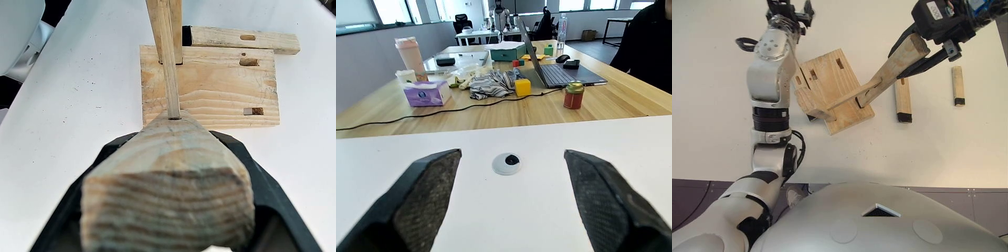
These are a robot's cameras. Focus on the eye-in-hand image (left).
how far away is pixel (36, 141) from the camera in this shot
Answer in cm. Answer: 24.9 cm
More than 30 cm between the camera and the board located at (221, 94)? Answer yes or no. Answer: no
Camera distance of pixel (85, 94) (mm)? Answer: 264 mm
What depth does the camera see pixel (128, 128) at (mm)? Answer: 269 mm
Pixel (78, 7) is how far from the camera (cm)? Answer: 27.2 cm
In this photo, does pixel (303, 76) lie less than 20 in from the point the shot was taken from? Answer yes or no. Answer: yes
